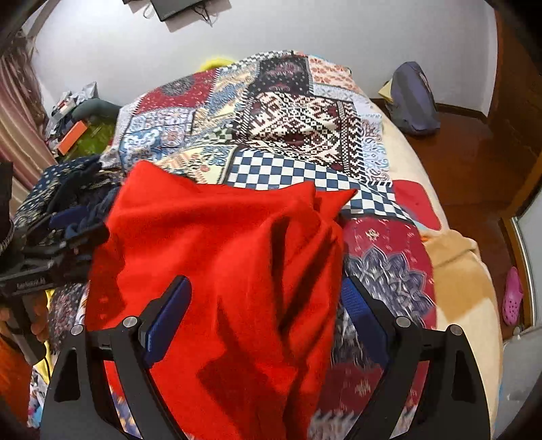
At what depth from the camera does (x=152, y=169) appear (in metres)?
0.198

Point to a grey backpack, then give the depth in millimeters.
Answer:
[413,97], 793 millimeters

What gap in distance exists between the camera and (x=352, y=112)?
336 mm

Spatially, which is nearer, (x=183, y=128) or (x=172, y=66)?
(x=183, y=128)

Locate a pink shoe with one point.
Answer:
(511, 298)

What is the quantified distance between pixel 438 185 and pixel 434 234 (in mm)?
841

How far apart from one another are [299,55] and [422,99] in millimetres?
878

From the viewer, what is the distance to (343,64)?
936 millimetres

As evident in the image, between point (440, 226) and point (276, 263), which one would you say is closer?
point (276, 263)

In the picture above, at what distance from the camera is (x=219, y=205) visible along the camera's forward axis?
149 millimetres

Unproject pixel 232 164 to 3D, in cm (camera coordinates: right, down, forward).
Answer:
(-4.6, -8.4, 28.6)

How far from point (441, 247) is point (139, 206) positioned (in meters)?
0.312

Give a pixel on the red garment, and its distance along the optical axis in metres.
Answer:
(220, 237), 0.154 metres

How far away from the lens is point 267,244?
0.128 meters

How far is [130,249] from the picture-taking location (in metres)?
0.157

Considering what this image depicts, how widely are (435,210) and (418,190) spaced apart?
1.78 inches

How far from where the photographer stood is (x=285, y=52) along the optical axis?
46.6cm

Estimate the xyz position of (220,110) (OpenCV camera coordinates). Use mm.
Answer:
(-96, -249, 406)

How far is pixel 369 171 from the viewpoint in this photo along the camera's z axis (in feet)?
0.977

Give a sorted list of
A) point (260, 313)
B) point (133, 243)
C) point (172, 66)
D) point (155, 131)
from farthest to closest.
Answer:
point (172, 66) → point (155, 131) → point (133, 243) → point (260, 313)
